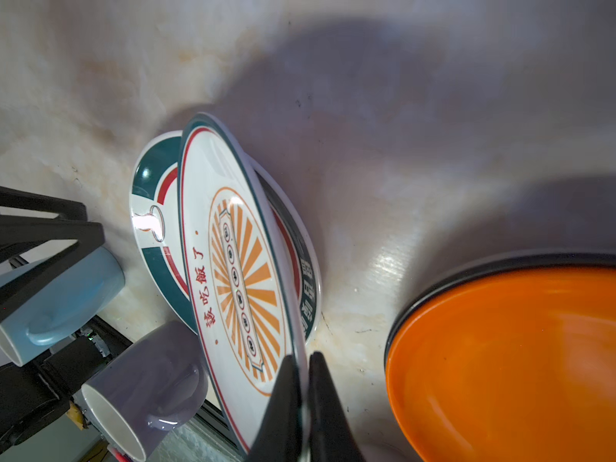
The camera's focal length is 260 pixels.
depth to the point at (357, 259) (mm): 161
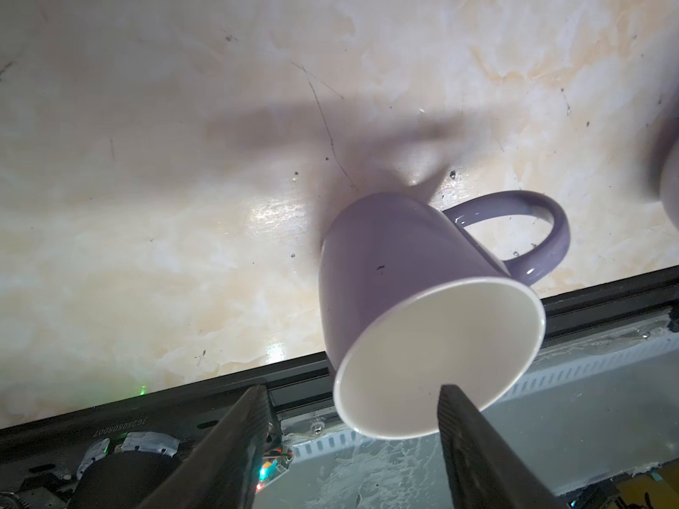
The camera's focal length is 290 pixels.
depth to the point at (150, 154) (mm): 133
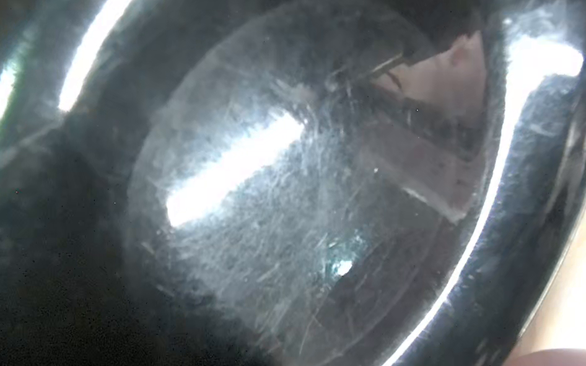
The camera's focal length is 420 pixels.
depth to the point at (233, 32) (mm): 72
